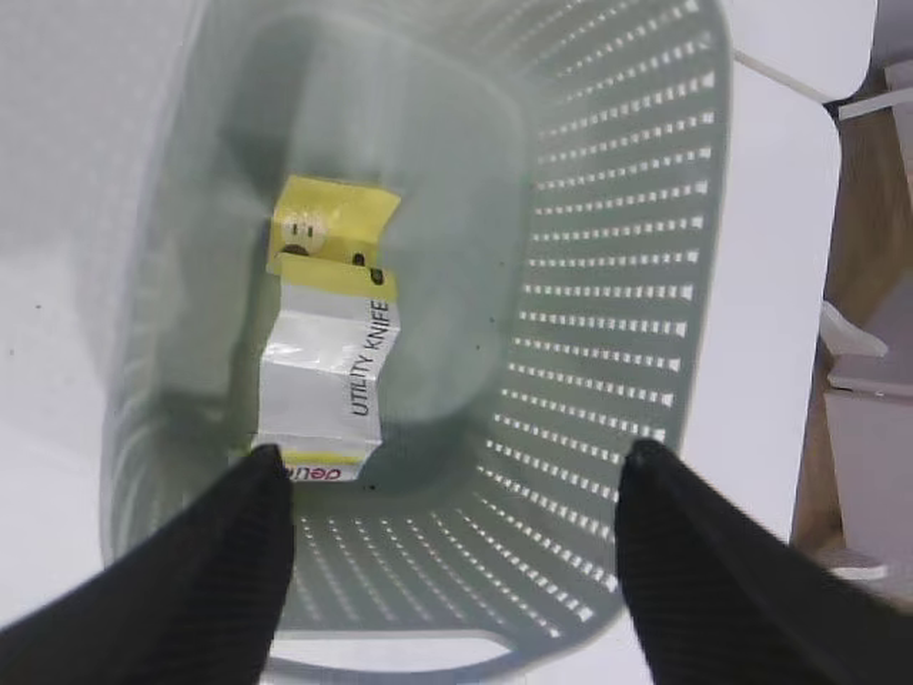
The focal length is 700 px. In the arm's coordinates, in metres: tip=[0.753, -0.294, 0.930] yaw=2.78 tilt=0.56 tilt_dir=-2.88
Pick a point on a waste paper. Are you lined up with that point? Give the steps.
Waste paper: pixel (331, 357)
Where the gripper would land: (286, 364)
Offset right in the picture ~ 0.015 m
Offset up in the picture ~ 0.001 m
Picture right, in the arm's axes = (cos(yaw), sin(yaw)) = (cos(2.78), sin(2.78)) = (-0.935, 0.354)
Picture up, in the arm's axes = (-sin(yaw), cos(yaw)) = (-0.354, -0.935)
Move = offset right * picture right + offset up * picture up = 0.015 * (-0.935, 0.354) + 0.001 * (-0.354, -0.935) = (-0.014, 0.004) m
Goal = tip + move = (0.753, -0.294) + (-0.014, 0.004) = (0.739, -0.290) m
Length of the move = sqrt((-0.014)**2 + 0.004**2) = 0.015 m
Lined up (within 0.02 m)? 0.015 < 0.02, so yes
